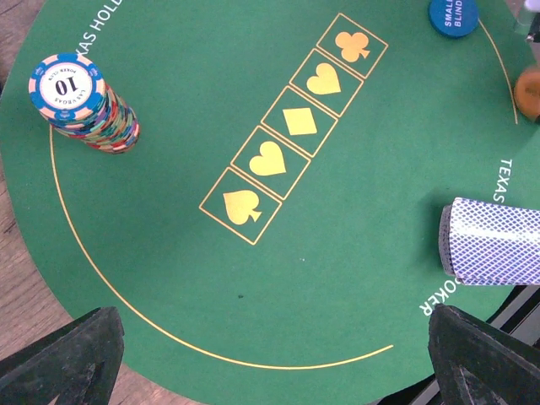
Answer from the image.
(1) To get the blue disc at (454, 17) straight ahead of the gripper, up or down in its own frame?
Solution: It's up in the gripper's frame.
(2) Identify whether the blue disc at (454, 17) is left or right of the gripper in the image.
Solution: Looks like right.
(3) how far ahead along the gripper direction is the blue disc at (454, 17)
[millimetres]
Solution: Roughly 290 mm ahead of the tips.
